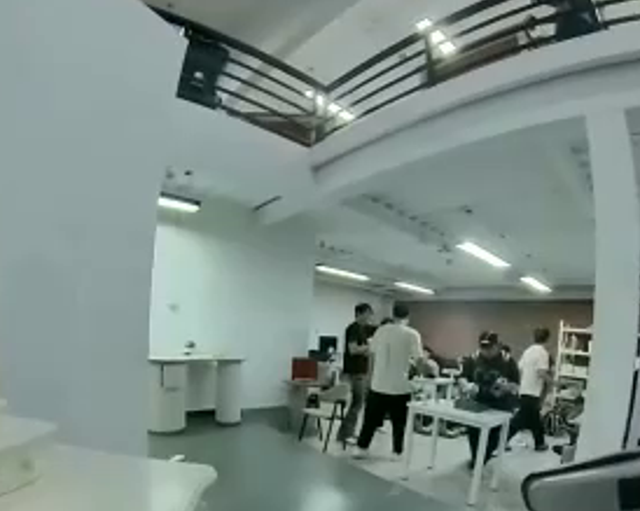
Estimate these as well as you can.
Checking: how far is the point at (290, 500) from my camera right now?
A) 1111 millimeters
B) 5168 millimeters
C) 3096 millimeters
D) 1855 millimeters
D
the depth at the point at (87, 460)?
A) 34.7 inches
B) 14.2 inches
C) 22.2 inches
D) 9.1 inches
C
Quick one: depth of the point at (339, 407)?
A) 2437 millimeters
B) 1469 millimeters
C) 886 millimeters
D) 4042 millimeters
D
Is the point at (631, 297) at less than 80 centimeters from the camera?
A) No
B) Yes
A
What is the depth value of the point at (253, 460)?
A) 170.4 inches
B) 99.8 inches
B
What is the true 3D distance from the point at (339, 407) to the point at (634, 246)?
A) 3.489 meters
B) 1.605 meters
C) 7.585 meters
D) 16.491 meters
A
